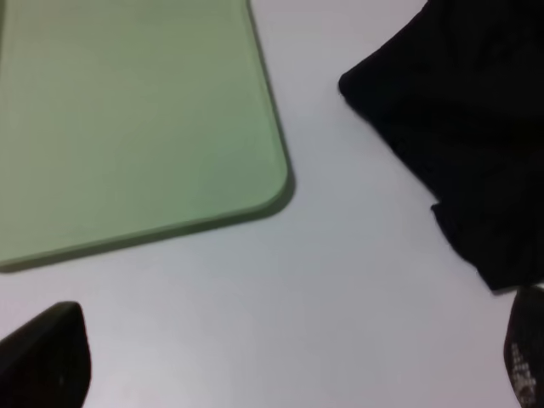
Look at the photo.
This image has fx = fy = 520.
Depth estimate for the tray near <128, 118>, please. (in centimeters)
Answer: It's roughly 45.0 cm from the lens.
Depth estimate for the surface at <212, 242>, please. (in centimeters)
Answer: It's roughly 38.9 cm from the lens.
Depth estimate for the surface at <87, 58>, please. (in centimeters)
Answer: It's roughly 49.1 cm from the lens.
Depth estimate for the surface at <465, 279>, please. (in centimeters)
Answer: It's roughly 35.8 cm from the lens.
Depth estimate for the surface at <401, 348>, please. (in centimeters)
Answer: It's roughly 33.8 cm from the lens.
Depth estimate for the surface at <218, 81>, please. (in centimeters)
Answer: It's roughly 46.2 cm from the lens.
